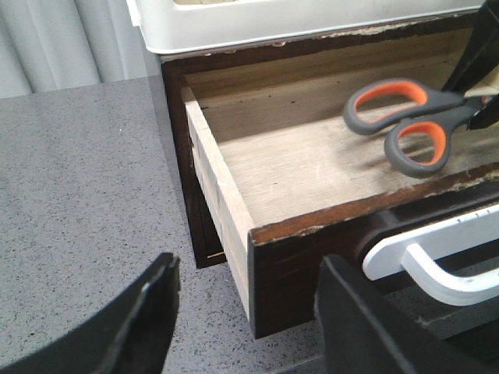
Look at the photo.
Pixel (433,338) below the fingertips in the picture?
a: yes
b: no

a

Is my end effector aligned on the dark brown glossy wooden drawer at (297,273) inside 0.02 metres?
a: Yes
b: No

b

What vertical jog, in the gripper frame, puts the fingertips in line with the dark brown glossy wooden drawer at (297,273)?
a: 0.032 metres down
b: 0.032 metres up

a

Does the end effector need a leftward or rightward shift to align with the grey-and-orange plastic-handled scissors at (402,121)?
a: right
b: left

a

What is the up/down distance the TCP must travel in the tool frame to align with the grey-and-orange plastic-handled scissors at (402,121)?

0.009 metres up

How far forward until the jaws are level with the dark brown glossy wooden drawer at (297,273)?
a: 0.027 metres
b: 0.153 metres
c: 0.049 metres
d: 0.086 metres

c

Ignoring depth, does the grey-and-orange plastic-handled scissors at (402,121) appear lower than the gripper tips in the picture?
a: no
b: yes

a

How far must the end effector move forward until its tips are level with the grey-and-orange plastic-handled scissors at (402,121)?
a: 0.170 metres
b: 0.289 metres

a

